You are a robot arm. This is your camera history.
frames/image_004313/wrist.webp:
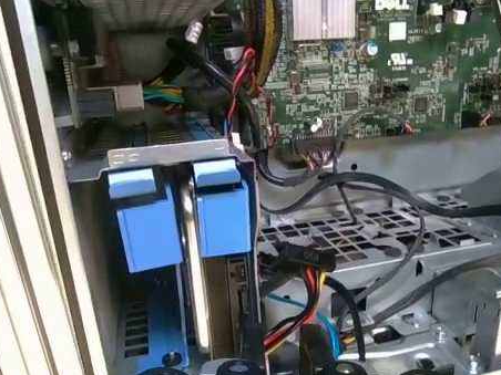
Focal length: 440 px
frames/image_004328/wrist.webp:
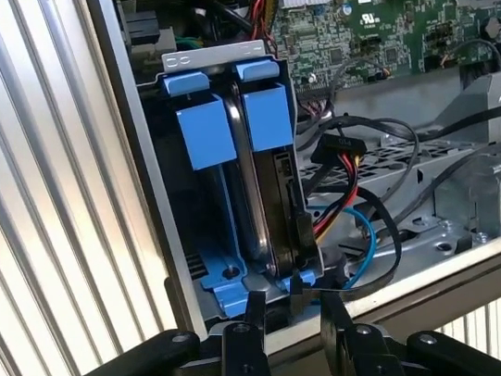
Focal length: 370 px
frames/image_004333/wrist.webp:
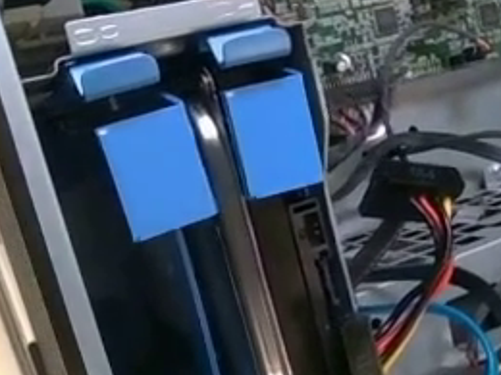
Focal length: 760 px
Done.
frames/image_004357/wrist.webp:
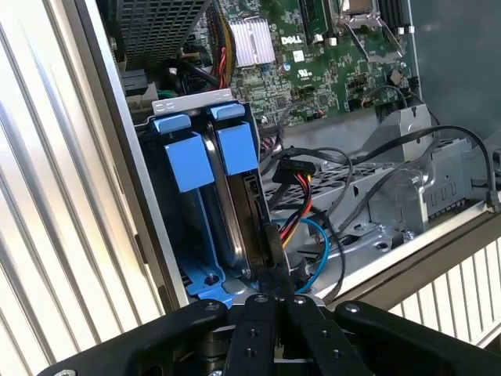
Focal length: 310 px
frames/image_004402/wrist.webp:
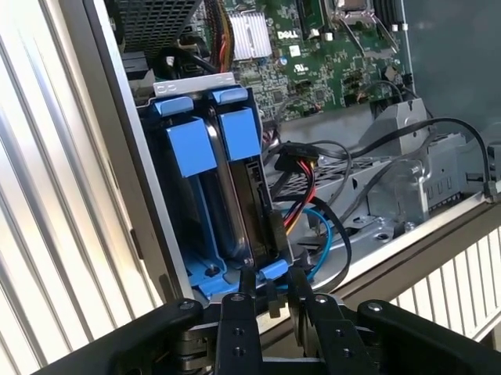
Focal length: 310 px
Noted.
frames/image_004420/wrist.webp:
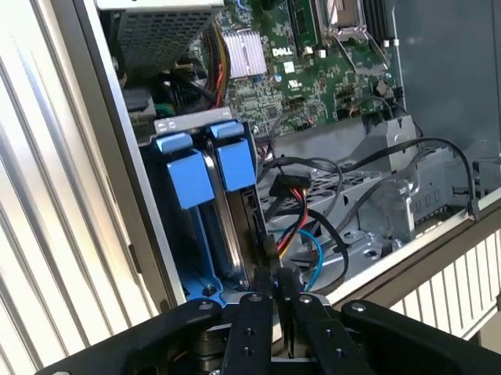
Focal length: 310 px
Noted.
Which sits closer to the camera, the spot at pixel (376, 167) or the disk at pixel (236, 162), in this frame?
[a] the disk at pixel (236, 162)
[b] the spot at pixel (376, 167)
a
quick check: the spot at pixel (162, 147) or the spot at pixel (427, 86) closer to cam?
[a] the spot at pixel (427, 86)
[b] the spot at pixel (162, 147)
b
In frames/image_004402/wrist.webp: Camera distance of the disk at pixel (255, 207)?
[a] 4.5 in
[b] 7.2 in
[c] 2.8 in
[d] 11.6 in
b
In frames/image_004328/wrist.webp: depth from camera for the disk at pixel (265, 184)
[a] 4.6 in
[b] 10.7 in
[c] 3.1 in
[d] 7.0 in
d
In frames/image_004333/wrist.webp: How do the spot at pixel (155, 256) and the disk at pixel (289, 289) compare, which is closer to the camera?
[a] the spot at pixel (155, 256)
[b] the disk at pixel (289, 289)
b
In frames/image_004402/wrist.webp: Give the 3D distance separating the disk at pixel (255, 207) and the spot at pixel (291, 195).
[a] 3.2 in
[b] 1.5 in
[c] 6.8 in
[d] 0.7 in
a
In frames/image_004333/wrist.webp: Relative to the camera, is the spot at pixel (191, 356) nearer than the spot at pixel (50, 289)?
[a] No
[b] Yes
a
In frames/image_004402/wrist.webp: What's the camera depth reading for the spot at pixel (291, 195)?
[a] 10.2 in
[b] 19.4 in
a
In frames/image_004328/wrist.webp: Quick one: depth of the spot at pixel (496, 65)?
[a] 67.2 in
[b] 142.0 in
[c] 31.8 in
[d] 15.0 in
d
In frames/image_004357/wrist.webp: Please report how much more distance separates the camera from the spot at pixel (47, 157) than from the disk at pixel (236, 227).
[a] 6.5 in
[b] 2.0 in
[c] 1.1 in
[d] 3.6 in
d
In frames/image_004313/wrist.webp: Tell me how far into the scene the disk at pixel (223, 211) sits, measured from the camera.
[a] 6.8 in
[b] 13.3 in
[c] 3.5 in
a
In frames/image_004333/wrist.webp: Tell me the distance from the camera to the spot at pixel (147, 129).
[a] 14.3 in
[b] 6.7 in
b
